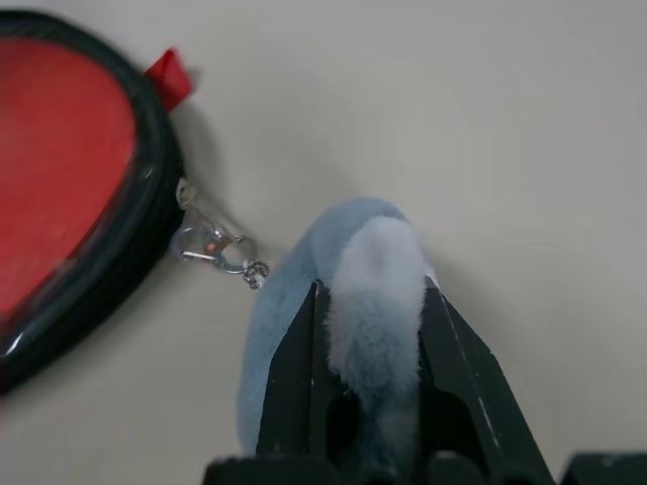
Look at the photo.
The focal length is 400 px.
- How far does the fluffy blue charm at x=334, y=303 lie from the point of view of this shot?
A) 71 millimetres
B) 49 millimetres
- A
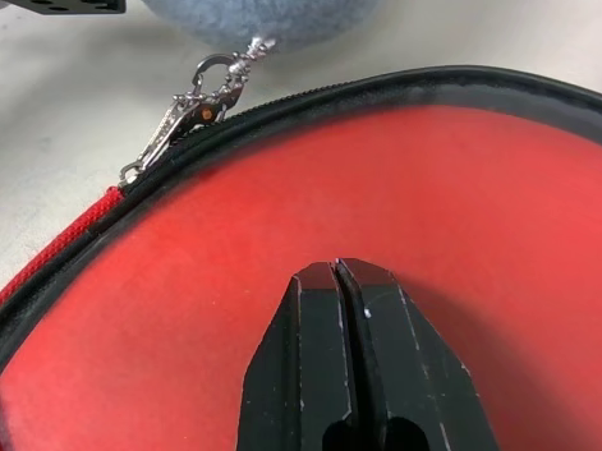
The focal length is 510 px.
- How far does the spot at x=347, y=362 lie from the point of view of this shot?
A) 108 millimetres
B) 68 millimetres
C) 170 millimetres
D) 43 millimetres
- B
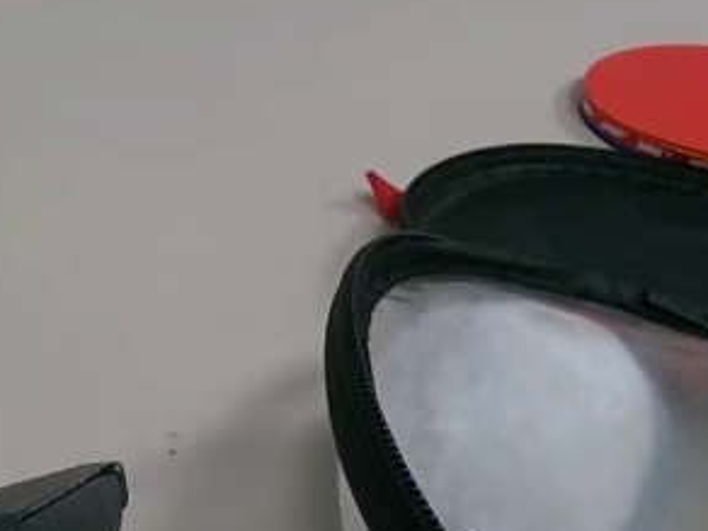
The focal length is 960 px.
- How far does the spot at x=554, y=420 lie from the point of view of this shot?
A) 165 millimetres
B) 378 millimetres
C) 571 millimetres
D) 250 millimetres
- A
